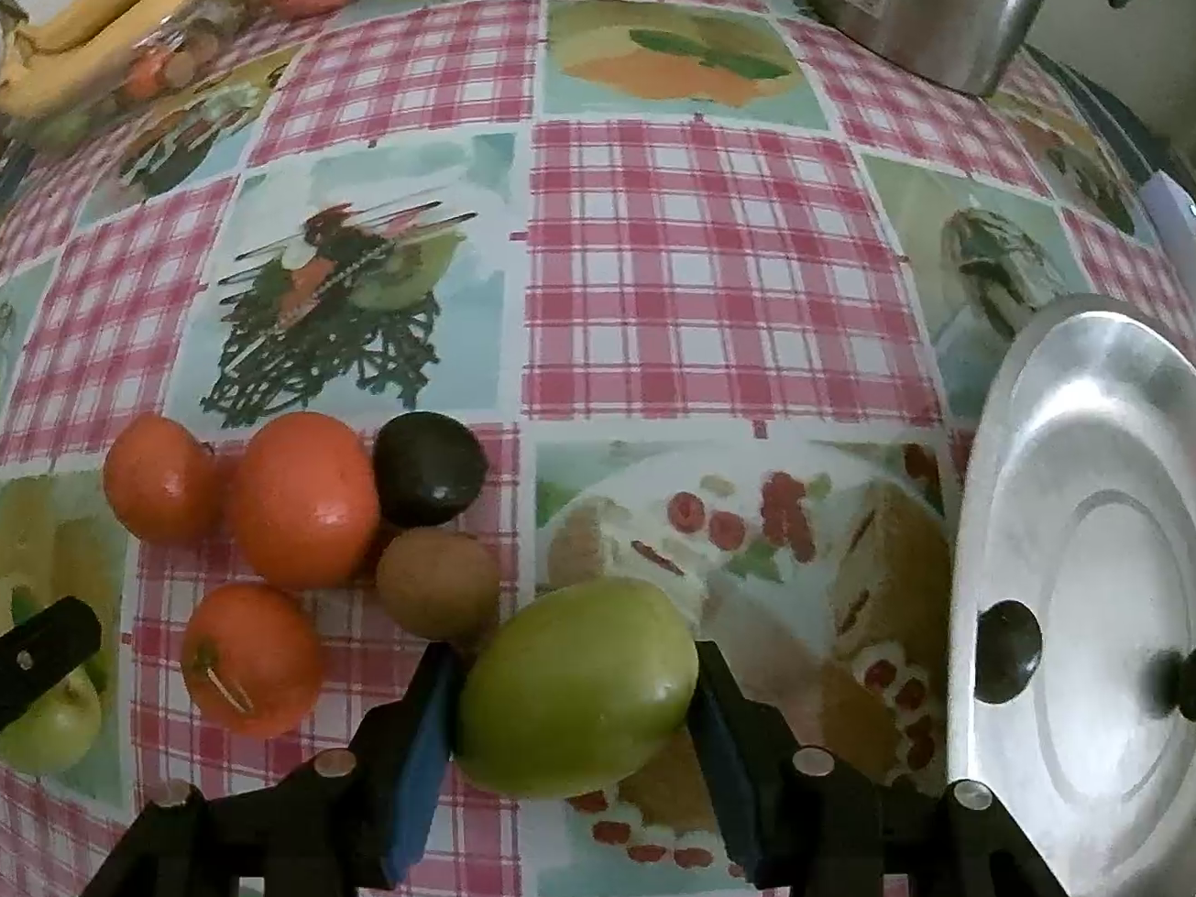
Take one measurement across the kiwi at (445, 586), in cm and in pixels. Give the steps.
True size ≈ 2.7 cm
Opposite edges: (375, 580), (500, 591)
Size in the image = √((500 − 375)² + (591 − 580)²) = 125 px
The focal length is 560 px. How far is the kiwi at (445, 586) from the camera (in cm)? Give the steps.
Depth = focal length × true size / size in the image = 560 × 2.7 / 125 = 12.1 cm
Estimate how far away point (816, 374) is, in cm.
14.3
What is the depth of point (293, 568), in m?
0.11
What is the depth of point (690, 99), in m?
0.17
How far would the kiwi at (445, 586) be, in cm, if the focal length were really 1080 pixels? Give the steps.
Depth = focal length × true size / size in the image = 1080 × 2.7 / 125 = 23.3 cm
